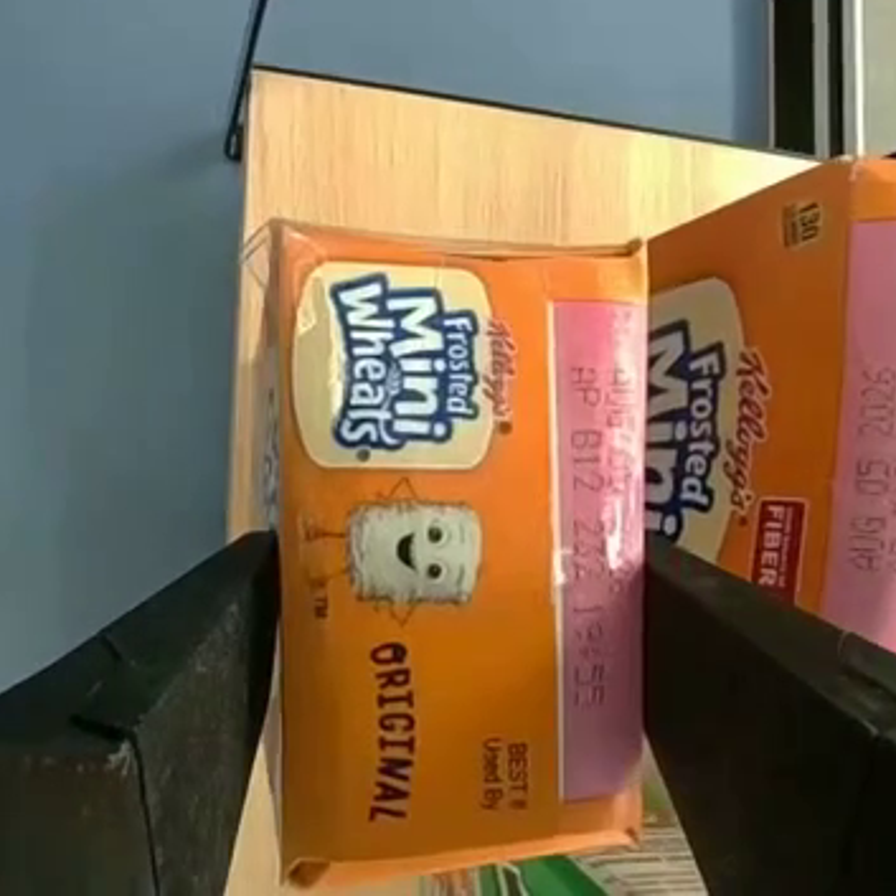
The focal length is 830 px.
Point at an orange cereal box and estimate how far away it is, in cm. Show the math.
Position in the image: (455, 371)
Edges: (283, 554), (640, 554)
Span in the image = 640 - 283 = 357 px
Real span ~ 3.9 cm
Depth = focal length * real span / span in the image = 830 * 3.9 / 357 = 9.1 cm
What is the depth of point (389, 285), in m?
0.088
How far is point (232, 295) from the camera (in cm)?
24.9
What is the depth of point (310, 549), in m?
0.085
